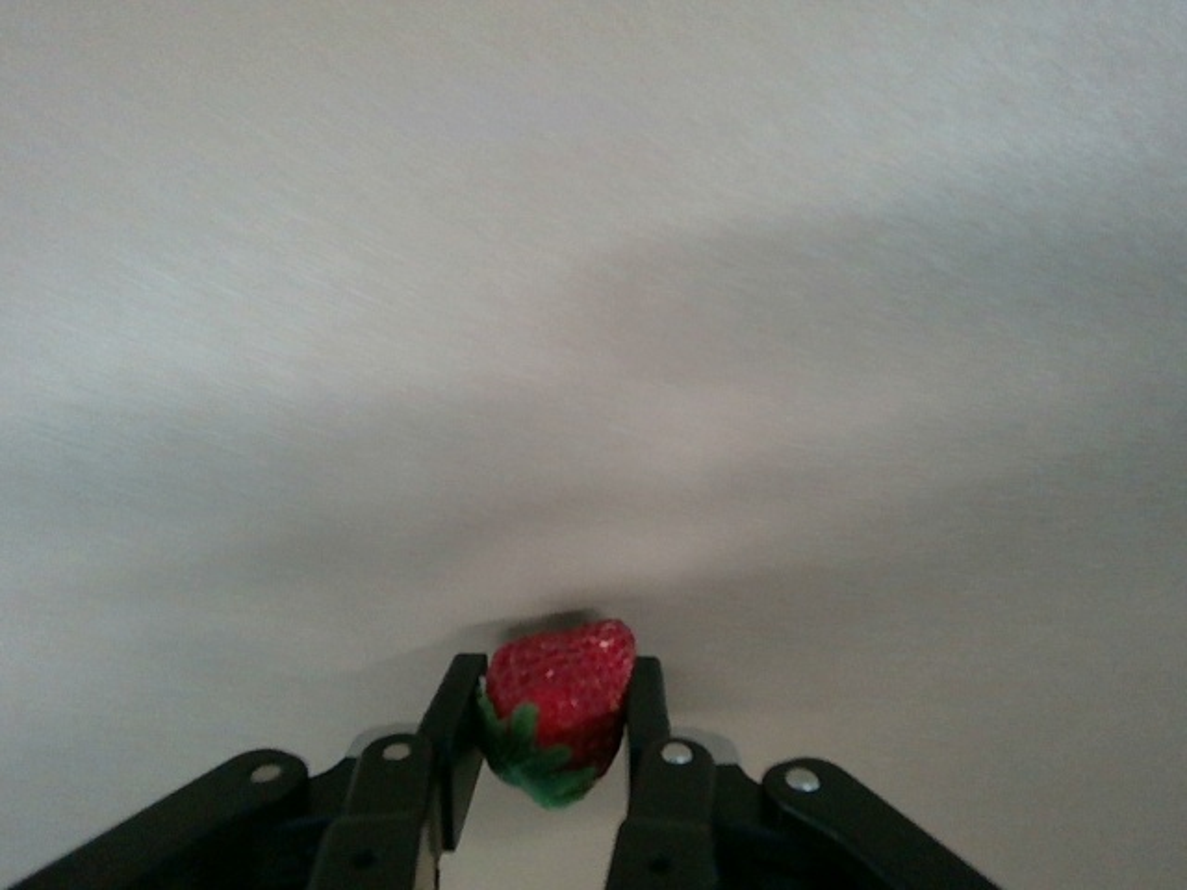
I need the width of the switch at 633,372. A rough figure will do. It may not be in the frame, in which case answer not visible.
not visible
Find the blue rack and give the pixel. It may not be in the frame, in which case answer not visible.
not visible
